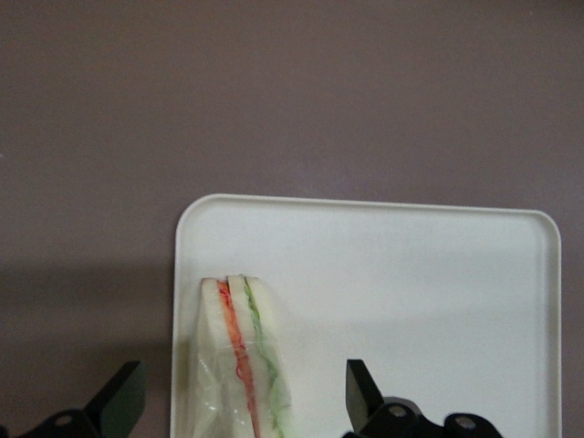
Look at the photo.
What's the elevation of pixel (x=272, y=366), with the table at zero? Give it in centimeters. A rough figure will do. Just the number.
4

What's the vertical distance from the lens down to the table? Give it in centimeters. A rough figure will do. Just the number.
28

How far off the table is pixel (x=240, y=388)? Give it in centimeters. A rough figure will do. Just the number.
5

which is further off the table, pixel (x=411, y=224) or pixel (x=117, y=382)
pixel (x=117, y=382)

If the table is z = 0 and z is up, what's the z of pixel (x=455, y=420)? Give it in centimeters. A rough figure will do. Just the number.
19

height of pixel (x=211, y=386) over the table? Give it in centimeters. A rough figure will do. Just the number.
3

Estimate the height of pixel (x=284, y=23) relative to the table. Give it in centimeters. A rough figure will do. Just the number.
0

